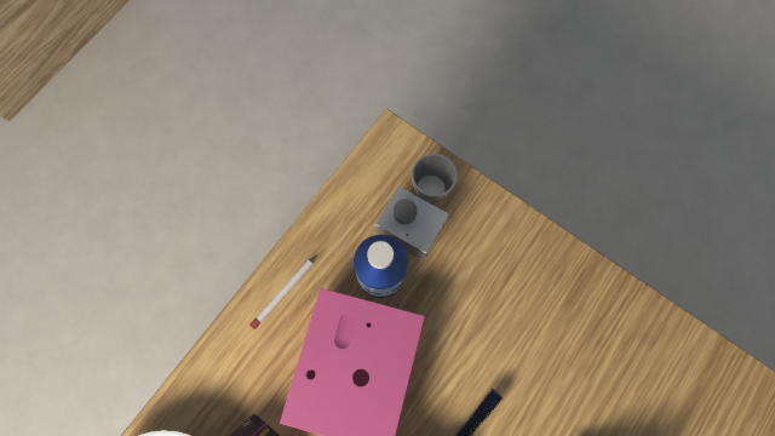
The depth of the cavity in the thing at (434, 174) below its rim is 0.058 metres.
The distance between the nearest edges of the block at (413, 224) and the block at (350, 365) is 0.080 metres.
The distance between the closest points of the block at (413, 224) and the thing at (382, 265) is 0.012 metres.
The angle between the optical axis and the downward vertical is 15 degrees.
